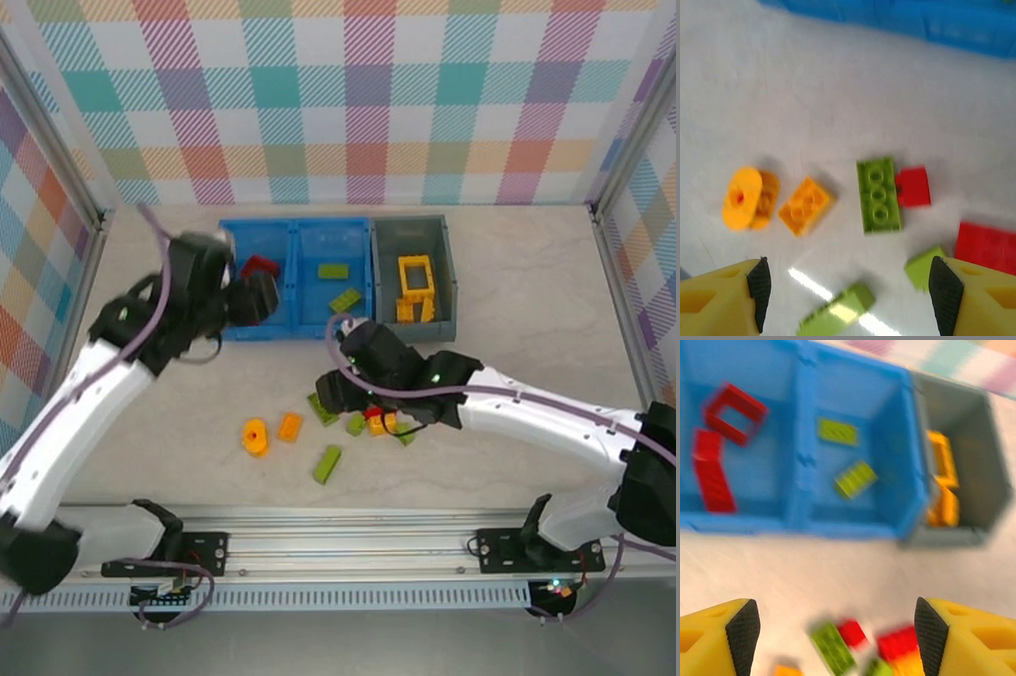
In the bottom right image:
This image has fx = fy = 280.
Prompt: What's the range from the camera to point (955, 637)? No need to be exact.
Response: Around 7 cm

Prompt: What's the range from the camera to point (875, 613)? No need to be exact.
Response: Around 39 cm

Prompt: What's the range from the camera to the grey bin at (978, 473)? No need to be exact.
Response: Around 45 cm

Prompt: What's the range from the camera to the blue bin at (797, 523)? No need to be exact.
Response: Around 32 cm

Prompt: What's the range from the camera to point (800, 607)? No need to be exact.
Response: Around 35 cm

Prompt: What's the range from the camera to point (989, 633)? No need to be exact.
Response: Around 7 cm

